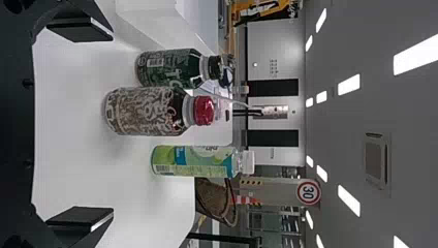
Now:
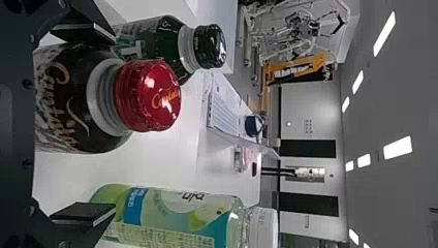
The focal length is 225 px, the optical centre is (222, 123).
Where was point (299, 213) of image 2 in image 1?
[265, 146]
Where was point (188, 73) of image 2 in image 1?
[202, 82]
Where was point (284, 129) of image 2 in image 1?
[251, 70]
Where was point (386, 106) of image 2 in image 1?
[344, 46]
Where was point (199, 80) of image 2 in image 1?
hidden
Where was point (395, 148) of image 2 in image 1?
[346, 85]
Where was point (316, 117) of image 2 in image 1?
[281, 56]
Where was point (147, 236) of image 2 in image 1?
[190, 169]
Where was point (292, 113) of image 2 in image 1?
[258, 53]
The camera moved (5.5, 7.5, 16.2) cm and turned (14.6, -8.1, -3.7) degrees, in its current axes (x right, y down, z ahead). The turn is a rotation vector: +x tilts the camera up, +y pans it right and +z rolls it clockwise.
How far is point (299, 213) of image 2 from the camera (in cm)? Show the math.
Match in image 1: (265, 146)
Lens distortion: small
With the camera's turn undone = (265, 146) rotated by (-14.6, 8.1, 3.7) degrees = (300, 213)
Shift in x = 300 - 299 = 1 px, too small to triangulate
Depth by eye: about 740.8 cm
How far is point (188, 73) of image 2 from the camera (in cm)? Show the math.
Match in image 1: (202, 82)
Lens distortion: small
With the camera's turn undone = (202, 82) rotated by (-14.6, 8.1, 3.7) degrees = (235, 140)
Shift in y = 140 - 73 = 67 px
Pixels from centre = 140 - 123 = 17 px
Depth = (focal length * move down - pixels from centre * move ahead) / shift = (225 * 7.5 - 17 * 16.2) / 67 = (1687.5 - 275.4) / 67 = 1412.1 / 67 = 21.1 cm
